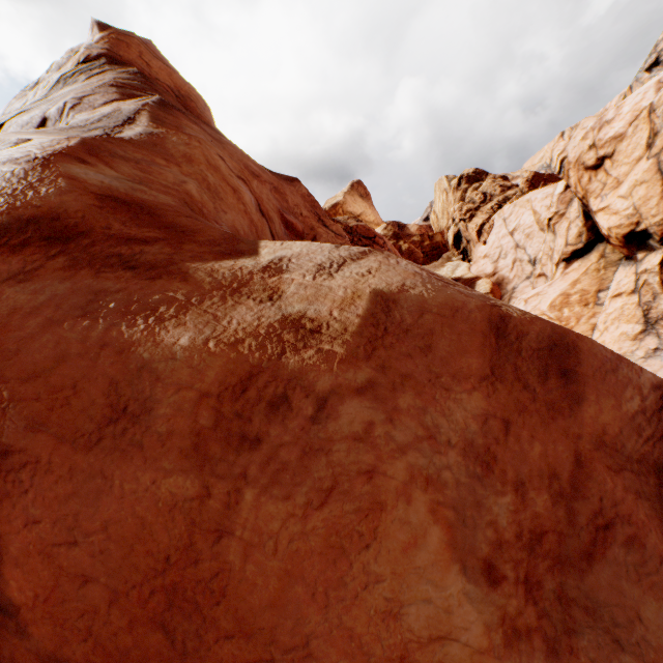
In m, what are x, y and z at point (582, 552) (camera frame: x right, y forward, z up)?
(1.74, 2.29, -1.53)

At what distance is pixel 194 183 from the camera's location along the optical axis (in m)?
4.88

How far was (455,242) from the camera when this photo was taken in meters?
48.9

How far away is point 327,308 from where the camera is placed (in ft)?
8.14

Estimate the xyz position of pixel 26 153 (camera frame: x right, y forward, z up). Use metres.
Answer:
(-3.32, 3.61, 1.93)

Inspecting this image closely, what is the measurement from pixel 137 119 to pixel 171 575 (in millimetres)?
7123

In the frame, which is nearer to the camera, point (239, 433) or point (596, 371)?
point (239, 433)

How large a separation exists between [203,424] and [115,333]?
90 centimetres

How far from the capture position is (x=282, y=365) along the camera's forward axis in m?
2.11

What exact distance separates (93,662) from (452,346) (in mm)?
2959

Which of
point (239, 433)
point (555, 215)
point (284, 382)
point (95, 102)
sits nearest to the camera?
point (239, 433)

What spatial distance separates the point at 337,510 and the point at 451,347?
1.36 meters

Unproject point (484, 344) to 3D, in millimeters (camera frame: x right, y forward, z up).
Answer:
(1154, 2504, -98)

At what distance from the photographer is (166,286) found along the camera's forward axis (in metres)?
2.50

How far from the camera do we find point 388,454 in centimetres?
194

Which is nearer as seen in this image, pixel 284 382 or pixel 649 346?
pixel 284 382

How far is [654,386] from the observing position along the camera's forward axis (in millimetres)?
2906

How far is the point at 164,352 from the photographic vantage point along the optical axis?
84.3 inches

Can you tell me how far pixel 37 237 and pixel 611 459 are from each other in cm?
493

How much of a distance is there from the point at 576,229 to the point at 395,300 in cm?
2598

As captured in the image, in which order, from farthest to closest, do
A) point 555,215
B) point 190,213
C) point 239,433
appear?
point 555,215, point 190,213, point 239,433

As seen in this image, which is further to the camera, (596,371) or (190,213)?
(190,213)

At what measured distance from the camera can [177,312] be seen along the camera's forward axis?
234 cm
